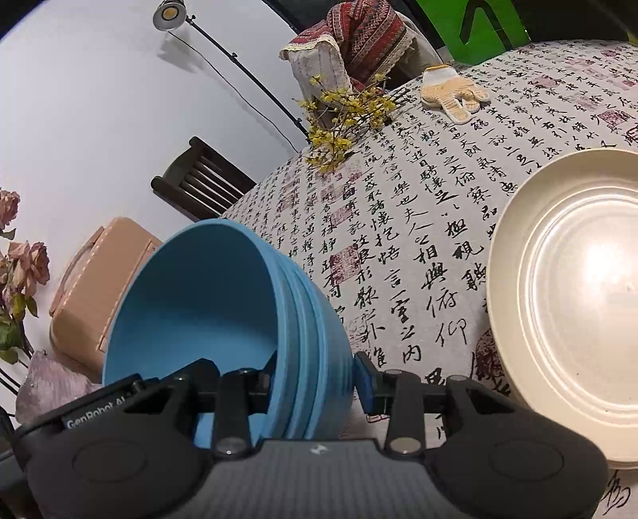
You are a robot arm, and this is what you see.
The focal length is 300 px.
Between the cream plate at (566, 304) and the point at (290, 81), the nearer to the camera turns out to be the cream plate at (566, 304).
The Euclidean distance from the cream plate at (566, 304) to the point at (290, 81) measures 1910 millimeters.
The point at (520, 341) and the point at (379, 178) sit about 310 millimeters from each other.
